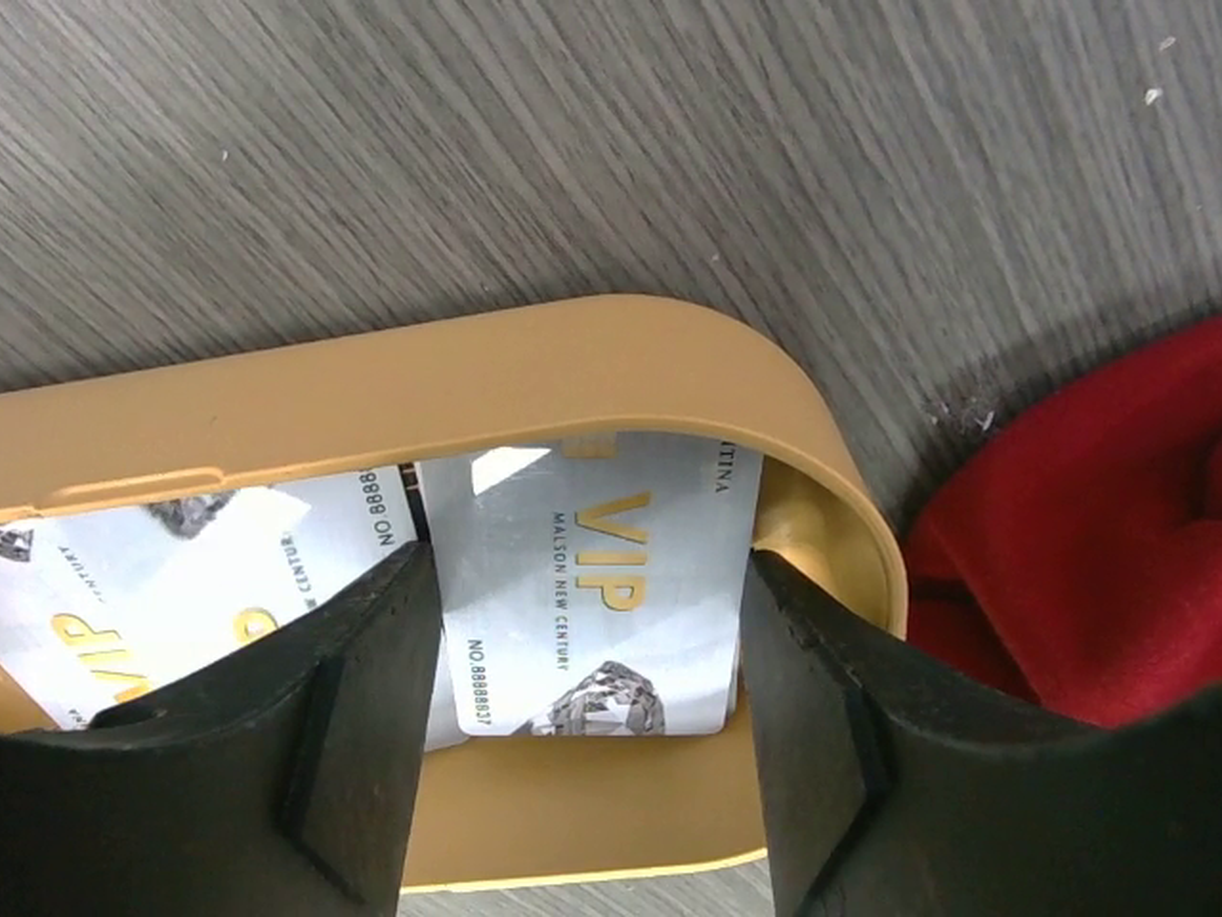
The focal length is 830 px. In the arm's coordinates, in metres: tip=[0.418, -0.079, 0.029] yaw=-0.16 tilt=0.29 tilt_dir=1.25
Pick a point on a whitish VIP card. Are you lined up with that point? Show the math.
Whitish VIP card: pixel (590, 530)
Where the gripper would land: (585, 562)
Gap right in the picture ~ 0.000 m
Gap up in the picture ~ 0.010 m
Picture right, in the arm's axes = (cos(yaw), sin(yaw)) = (cos(-0.16), sin(-0.16)) = (0.987, -0.159)
Picture up, in the arm's axes = (-sin(yaw), cos(yaw)) = (0.159, 0.987)
Move = gap right * picture right + gap up * picture up = 0.000 * (0.987, -0.159) + 0.010 * (0.159, 0.987) = (0.002, 0.010) m
New position = tip + move = (0.418, -0.079) + (0.002, 0.010) = (0.420, -0.069) m
Distance to move = sqrt(0.002**2 + 0.010**2) = 0.010 m
Lined up (within 0.02 m)? 0.010 < 0.02, so yes
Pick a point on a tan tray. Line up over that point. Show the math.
Tan tray: pixel (541, 810)
Where the gripper would land: (585, 562)
Gap right in the picture ~ -0.010 m
Gap up in the picture ~ -0.050 m
Picture right, in the arm's axes = (cos(yaw), sin(yaw)) = (cos(-0.16), sin(-0.16)) = (0.987, -0.159)
Picture up, in the arm's axes = (-sin(yaw), cos(yaw)) = (0.159, 0.987)
Move = gap right * picture right + gap up * picture up = -0.010 * (0.987, -0.159) + (-0.050) * (0.159, 0.987) = (-0.018, -0.048) m
New position = tip + move = (0.418, -0.079) + (-0.018, -0.048) = (0.400, -0.127) m
Distance to move = sqrt((-0.018)**2 + (-0.048)**2) = 0.051 m
Lined up before the move (within 0.02 m)? 0.051 >= 0.02, so no
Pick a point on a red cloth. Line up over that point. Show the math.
Red cloth: pixel (1158, 553)
Where the gripper would land: (585, 562)
Gap right in the picture ~ 0.085 m
Gap up in the picture ~ 0.019 m
Picture right, in the arm's axes = (cos(yaw), sin(yaw)) = (cos(-0.16), sin(-0.16)) = (0.987, -0.159)
Picture up, in the arm's axes = (-sin(yaw), cos(yaw)) = (0.159, 0.987)
Move = gap right * picture right + gap up * picture up = 0.085 * (0.987, -0.159) + 0.019 * (0.159, 0.987) = (0.087, 0.005) m
New position = tip + move = (0.418, -0.079) + (0.087, 0.005) = (0.505, -0.074) m
Distance to move = sqrt(0.087**2 + 0.005**2) = 0.087 m
Lined up before the move (within 0.02 m)? 0.087 >= 0.02, so no
